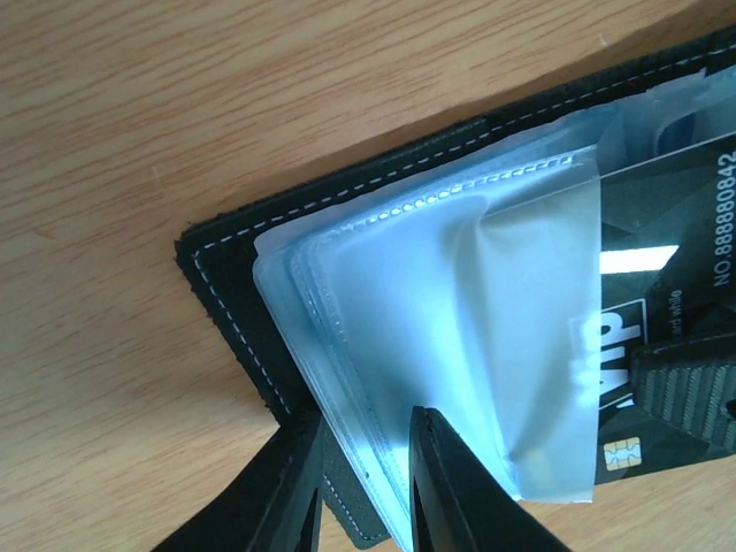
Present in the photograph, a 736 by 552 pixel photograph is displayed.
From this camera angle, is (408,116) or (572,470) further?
(572,470)

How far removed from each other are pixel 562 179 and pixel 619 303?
0.030 metres

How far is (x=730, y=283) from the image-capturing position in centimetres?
8.8

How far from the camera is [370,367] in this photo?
8.9 cm

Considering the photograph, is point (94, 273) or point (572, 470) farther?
point (572, 470)

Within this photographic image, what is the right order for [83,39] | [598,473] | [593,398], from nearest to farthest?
[83,39], [593,398], [598,473]

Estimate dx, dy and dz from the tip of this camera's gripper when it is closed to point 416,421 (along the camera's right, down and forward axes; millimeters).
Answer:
(9, -5, -9)

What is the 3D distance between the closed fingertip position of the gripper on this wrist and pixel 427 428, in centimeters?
1.8

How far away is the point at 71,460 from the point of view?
0.298 feet

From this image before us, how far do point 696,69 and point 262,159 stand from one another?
8.1cm

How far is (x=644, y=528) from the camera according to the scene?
17.5cm

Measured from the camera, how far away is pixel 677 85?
0.083m

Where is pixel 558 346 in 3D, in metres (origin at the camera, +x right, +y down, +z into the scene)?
(0.041, 0.015, 0.094)

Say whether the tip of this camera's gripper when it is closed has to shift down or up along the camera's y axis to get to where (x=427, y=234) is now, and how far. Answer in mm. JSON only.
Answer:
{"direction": "up", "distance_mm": 41}

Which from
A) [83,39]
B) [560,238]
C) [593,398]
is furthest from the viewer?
[593,398]

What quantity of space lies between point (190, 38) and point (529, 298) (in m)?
0.072

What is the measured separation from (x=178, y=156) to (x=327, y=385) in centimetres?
5.1

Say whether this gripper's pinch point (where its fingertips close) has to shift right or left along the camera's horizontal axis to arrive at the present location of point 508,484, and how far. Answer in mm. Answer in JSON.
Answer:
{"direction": "right", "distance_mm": 36}

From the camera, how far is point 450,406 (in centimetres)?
9.6

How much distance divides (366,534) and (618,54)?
0.128m

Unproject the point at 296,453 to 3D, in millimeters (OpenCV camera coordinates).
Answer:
(-11, 29, 72)

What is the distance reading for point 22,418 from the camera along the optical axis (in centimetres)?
8.4

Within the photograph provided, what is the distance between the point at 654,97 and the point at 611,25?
0.051ft

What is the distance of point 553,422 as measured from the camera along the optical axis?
10.4 centimetres

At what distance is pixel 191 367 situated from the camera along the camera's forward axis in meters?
0.088

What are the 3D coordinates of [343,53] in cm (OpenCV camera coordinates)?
(-0.3, -3.4, 7.0)

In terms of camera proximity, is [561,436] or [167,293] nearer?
[167,293]
